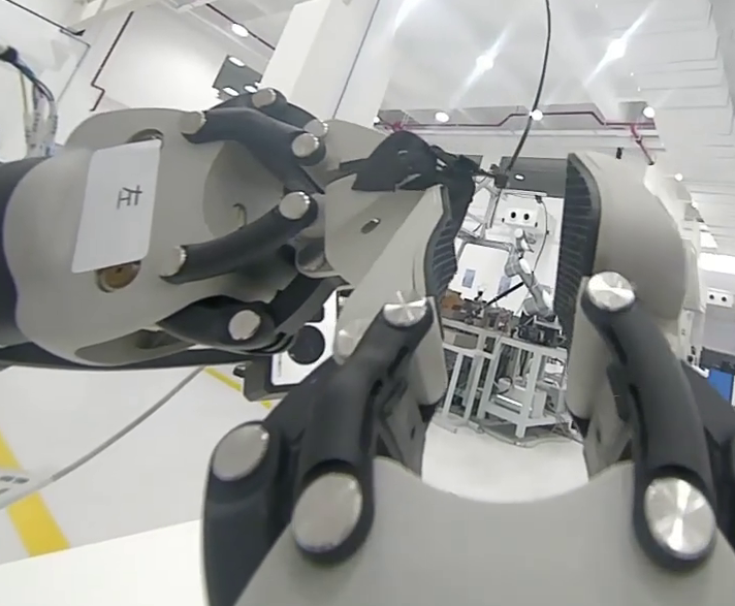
The distance between the lens and the surface at (x=309, y=62) is 4.44 m.
The surface at (x=95, y=396) appears at a camera distance of 3.17 m.
The Euclidean distance from the surface at (x=118, y=70) to the surface at (x=613, y=311) measures 8.17 m.
